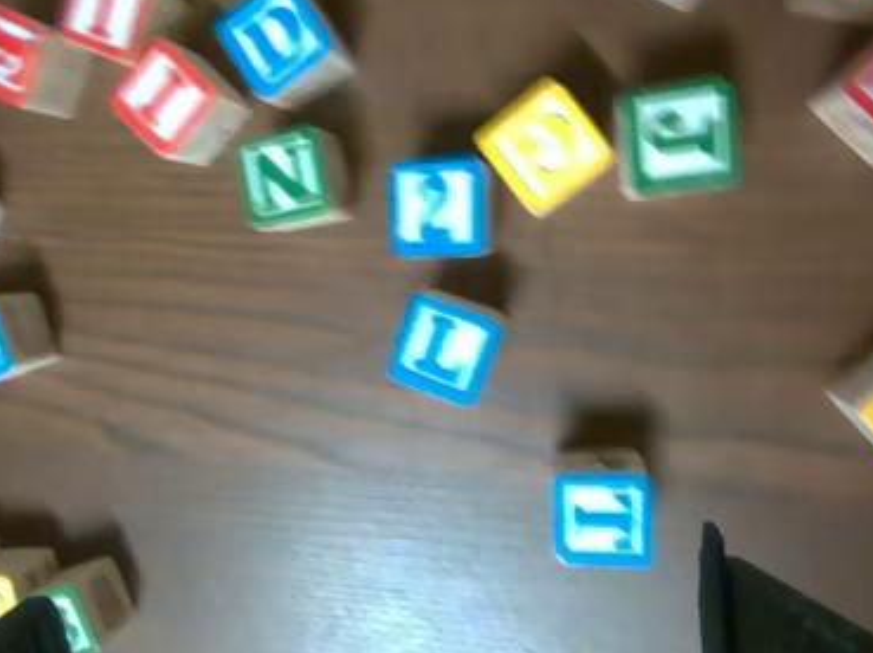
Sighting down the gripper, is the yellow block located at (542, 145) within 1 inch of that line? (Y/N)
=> N
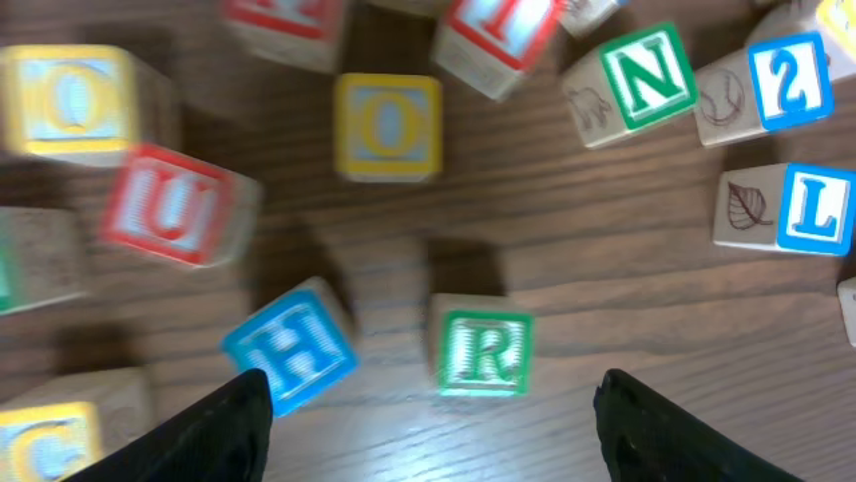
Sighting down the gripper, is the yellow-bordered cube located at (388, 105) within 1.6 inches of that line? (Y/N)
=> N
